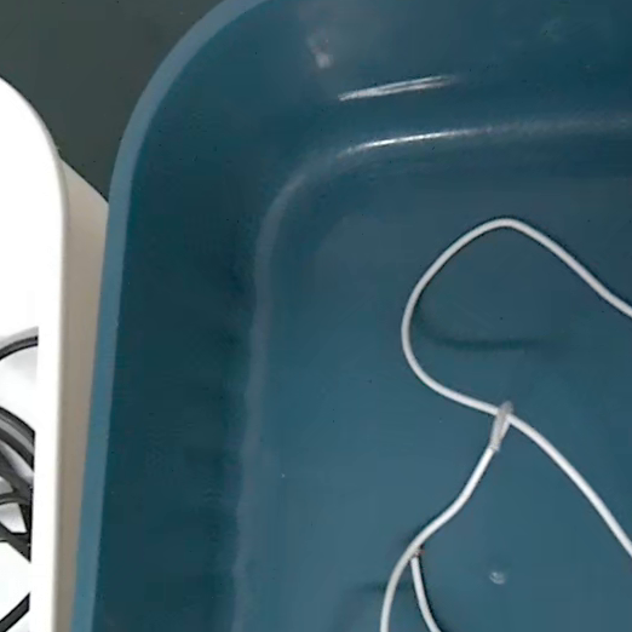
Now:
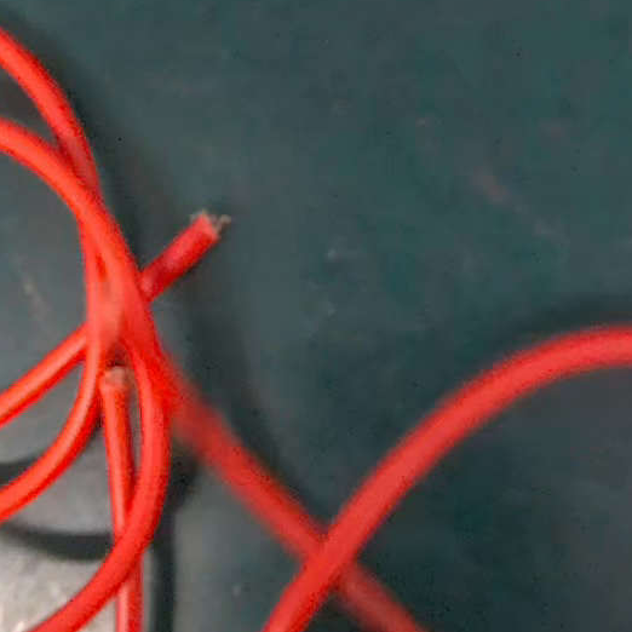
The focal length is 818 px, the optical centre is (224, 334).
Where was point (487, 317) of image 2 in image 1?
out of view
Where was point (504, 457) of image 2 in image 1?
out of view
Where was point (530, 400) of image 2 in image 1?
out of view
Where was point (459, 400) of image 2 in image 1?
out of view
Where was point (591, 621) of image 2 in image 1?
out of view
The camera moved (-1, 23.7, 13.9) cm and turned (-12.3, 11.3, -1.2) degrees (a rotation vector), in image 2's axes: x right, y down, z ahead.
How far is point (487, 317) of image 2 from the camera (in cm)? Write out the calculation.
Match in image 1: out of view, so can't triangulate
Depth by eye ≈ 9.1 cm
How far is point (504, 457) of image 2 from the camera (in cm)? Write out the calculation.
Match in image 1: out of view, so can't triangulate
Depth by eye ≈ 9.1 cm
